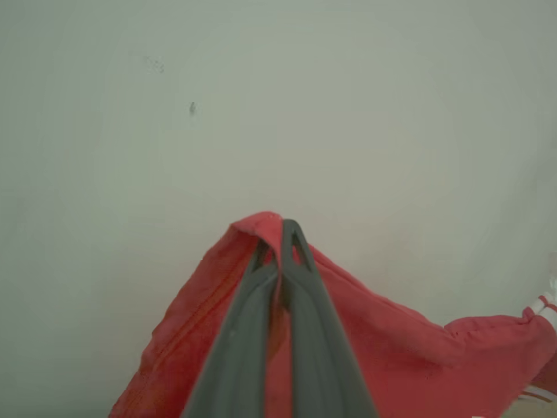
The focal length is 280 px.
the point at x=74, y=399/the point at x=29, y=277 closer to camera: The point at x=29, y=277
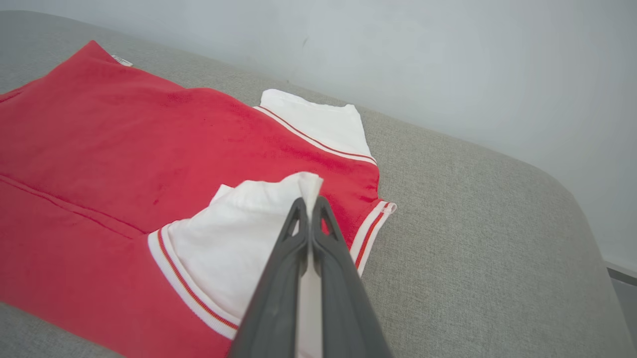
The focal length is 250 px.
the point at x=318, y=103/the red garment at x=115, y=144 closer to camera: The red garment at x=115, y=144
